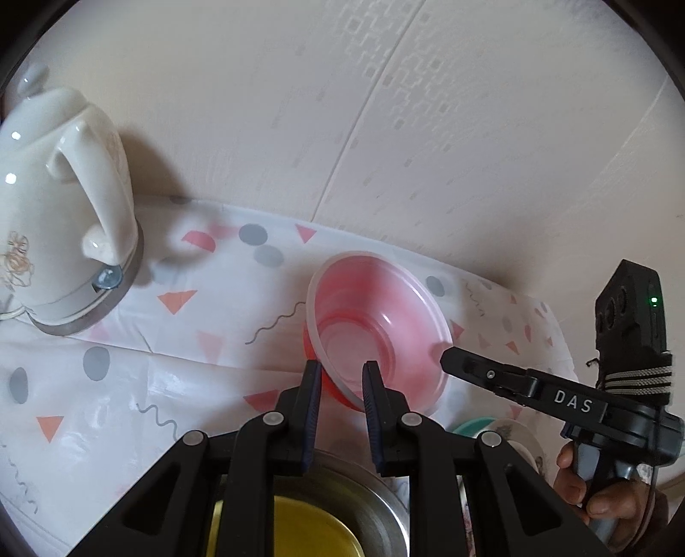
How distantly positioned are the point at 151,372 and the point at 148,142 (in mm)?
217

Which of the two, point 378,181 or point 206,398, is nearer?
point 206,398

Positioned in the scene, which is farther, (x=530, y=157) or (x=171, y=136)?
(x=530, y=157)

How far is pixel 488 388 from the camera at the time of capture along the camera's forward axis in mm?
134

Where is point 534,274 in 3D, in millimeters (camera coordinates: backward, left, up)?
(-458, -424, 54)

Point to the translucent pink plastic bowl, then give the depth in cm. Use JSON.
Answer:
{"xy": [377, 325], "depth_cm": 21.5}

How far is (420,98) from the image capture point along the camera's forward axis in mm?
185

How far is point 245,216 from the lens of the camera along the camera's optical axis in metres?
0.267

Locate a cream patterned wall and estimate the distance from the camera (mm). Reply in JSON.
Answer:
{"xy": [385, 128], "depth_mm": 215}

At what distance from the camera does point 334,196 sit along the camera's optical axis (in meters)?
0.283

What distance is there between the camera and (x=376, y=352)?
8.11 inches

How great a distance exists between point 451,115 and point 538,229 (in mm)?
281

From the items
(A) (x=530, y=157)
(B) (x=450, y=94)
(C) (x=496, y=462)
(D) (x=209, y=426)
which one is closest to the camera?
(C) (x=496, y=462)

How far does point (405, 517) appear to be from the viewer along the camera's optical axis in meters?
0.120

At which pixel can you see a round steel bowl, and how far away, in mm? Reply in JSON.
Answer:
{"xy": [377, 506], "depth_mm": 125}

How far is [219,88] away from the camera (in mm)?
155

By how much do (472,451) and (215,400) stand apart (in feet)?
0.543

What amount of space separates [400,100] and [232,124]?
156 millimetres

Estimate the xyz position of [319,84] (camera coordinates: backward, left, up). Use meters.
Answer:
(-0.171, 0.018, 0.184)

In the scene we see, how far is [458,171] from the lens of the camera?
0.848 feet
